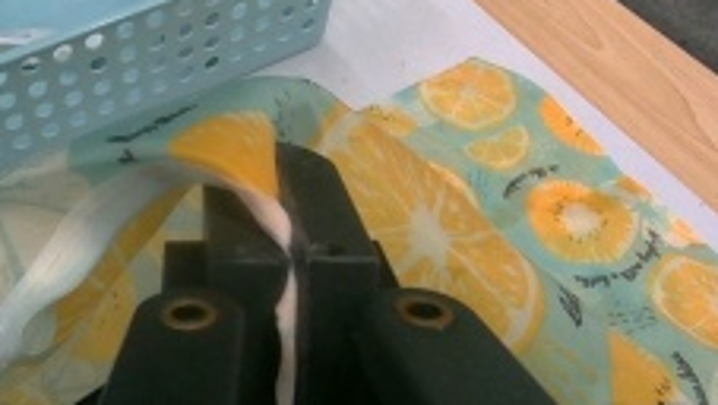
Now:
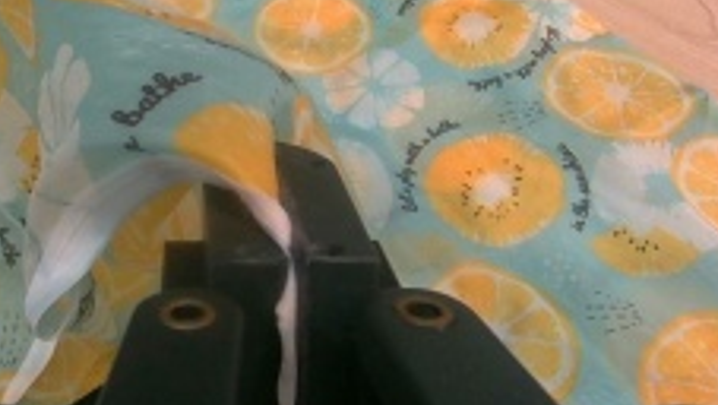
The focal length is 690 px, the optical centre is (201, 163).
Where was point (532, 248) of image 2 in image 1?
out of view
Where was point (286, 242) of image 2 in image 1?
on the gripper
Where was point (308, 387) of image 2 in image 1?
on the gripper
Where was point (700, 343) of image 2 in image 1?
out of view
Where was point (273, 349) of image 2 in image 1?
on the gripper
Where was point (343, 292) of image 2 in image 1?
on the gripper
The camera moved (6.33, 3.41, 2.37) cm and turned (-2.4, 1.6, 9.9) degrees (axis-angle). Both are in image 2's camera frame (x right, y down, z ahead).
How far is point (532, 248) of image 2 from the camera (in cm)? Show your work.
Match in image 1: out of view, so can't triangulate
Depth by eye: about 24.3 cm
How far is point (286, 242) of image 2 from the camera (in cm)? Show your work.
Match in image 1: it moves with the camera, so can't triangulate
Depth by eye: about 8.6 cm
